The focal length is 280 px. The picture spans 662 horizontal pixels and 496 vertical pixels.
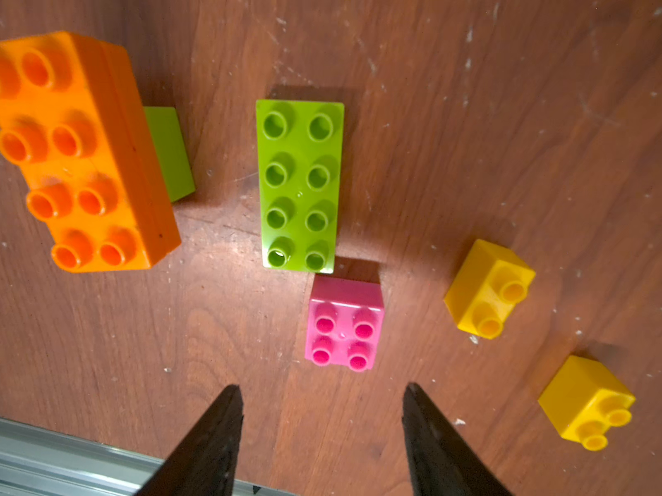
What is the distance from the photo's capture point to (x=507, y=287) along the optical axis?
0.10 meters

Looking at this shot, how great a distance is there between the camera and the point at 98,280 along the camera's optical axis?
0.471 ft

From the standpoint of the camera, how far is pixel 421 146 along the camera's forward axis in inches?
4.19

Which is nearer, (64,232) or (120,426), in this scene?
(64,232)

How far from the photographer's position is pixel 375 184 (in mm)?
113

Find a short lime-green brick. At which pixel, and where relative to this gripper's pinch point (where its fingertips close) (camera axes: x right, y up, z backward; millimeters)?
(168, 149), offset (-61, 84, -8)

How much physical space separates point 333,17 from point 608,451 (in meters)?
0.24

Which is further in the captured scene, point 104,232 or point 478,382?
point 478,382

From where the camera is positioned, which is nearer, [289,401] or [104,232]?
[104,232]

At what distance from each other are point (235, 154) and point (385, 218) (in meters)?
0.07

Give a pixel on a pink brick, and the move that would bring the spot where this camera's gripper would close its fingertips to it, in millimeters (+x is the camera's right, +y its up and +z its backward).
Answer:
[344,324], offset (7, 19, -21)

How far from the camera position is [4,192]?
0.422 feet

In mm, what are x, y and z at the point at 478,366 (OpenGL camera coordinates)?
(75, -57, -145)

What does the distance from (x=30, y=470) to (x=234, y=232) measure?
0.926 ft

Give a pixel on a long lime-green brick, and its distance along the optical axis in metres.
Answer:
(300, 185), 0.105 metres

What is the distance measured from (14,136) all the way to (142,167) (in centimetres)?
3.1

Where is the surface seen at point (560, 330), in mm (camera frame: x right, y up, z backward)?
(107, -36, -132)

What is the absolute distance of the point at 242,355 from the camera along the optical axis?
0.508 ft

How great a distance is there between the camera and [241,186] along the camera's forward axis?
11.8cm

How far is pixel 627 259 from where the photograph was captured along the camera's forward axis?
11.7 cm
